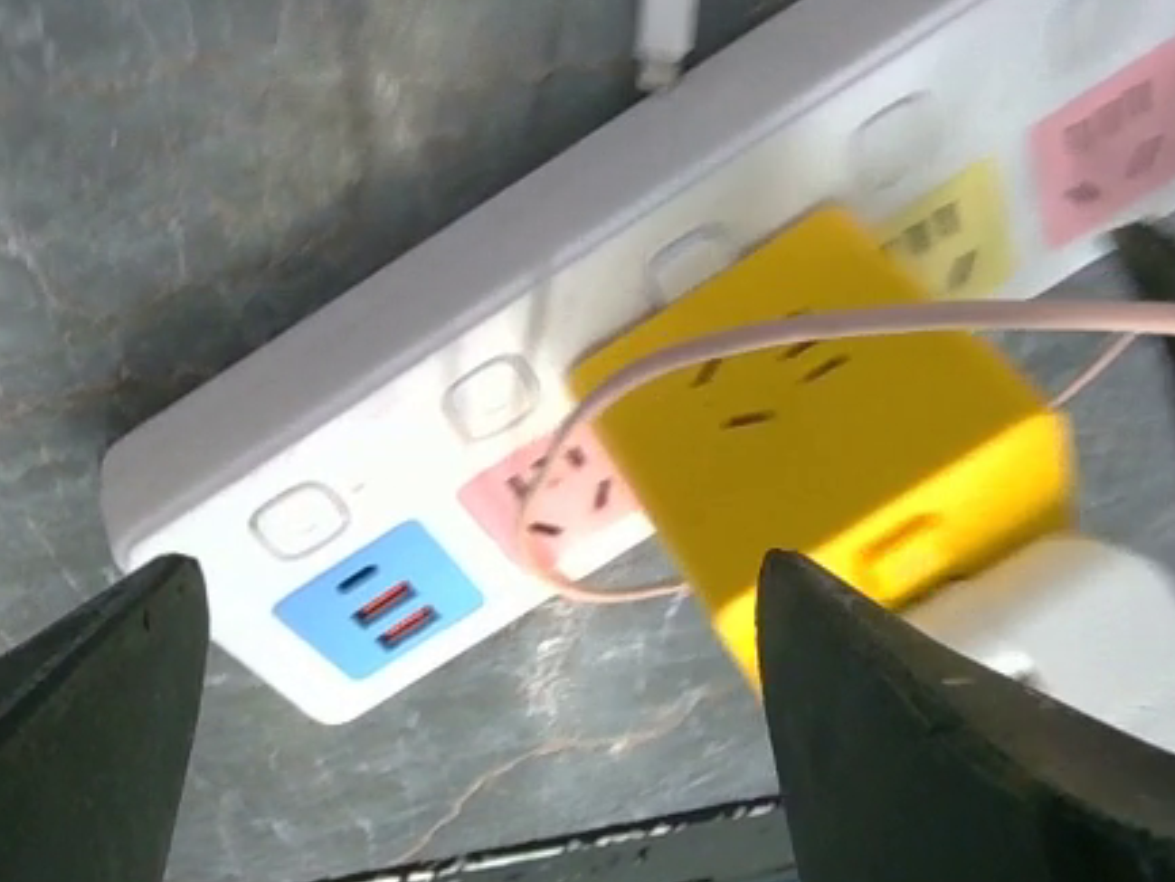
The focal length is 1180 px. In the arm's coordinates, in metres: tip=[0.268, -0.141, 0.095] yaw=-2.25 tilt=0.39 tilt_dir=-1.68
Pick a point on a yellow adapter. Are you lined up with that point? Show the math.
Yellow adapter: pixel (867, 451)
Going straight down, the gripper lands at: (316, 244)
Offset right in the image ≈ 0.065 m
Offset up in the image ≈ -0.006 m
Image right, in the arm's axes = (cos(yaw), sin(yaw)) = (cos(-2.25), sin(-2.25)) = (-0.628, -0.778)
Image up, in the arm's axes = (-sin(yaw), cos(yaw)) = (0.778, -0.628)
Move = offset right × image right + offset up × image up = 0.065 × (-0.628, -0.778) + (-0.006) × (0.778, -0.628) = (-0.045, -0.047) m
New position = tip + move = (0.268, -0.141) + (-0.045, -0.047) = (0.223, -0.188) m
Length of the move = √((-0.045)² + (-0.047)²) = 0.065 m
Lined up (within 0.02 m)? 0.065 ≥ 0.02, so no
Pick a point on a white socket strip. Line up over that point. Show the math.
White socket strip: pixel (915, 99)
Going straight down, the gripper lands at: (316, 244)
Offset right in the image ≈ 0.100 m
Offset up in the image ≈ 0.026 m
Image right, in the arm's axes = (cos(yaw), sin(yaw)) = (cos(-2.25), sin(-2.25)) = (-0.628, -0.778)
Image up, in the arm's axes = (-sin(yaw), cos(yaw)) = (0.778, -0.628)
Move = offset right × image right + offset up × image up = 0.100 × (-0.628, -0.778) + 0.026 × (0.778, -0.628) = (-0.043, -0.094) m
New position = tip + move = (0.268, -0.141) + (-0.043, -0.094) = (0.225, -0.235) m
Length of the move = √((-0.043)² + (-0.094)²) = 0.103 m
Lined up to begin with (within 0.02 m)? 0.103 ≥ 0.02, so no
